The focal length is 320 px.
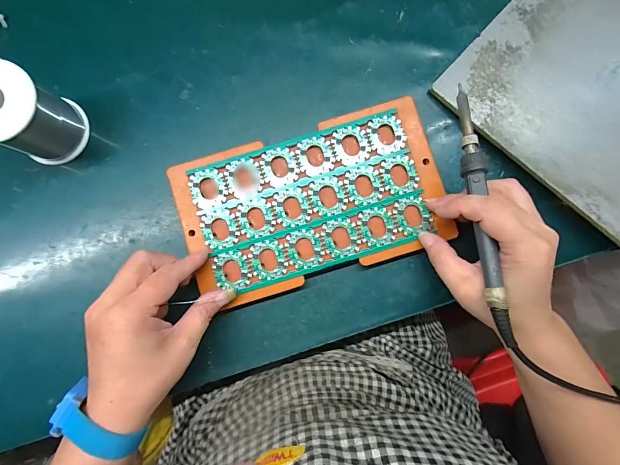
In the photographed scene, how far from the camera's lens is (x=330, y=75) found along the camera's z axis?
1.040ft

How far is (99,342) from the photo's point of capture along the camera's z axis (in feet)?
0.712

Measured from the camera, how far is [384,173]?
0.291 metres

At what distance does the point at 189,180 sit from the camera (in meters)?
0.293

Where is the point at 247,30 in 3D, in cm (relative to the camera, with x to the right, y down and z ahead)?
(-6.2, -20.4, 32.3)

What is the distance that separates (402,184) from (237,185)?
0.149 metres

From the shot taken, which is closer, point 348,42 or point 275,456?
point 275,456

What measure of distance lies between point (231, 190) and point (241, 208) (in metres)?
0.018

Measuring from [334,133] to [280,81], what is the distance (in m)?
0.082

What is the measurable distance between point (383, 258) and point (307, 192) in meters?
0.090

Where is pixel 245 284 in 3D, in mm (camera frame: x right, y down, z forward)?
(-57, 46, 285)

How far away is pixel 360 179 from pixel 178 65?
21.6 centimetres

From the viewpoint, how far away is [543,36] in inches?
11.75

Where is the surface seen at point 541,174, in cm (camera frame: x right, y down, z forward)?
(20.9, -5.2, 29.0)

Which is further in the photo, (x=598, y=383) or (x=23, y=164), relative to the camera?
(x=23, y=164)

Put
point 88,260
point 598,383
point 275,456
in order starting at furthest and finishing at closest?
point 88,260 > point 598,383 > point 275,456

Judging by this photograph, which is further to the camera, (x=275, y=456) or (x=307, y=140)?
(x=307, y=140)

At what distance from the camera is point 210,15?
1.067 feet

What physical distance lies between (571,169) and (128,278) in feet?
1.258

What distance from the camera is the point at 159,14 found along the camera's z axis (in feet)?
1.064

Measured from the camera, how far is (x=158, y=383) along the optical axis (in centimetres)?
22.7

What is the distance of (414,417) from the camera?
0.841 ft

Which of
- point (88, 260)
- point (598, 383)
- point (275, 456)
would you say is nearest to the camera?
point (275, 456)
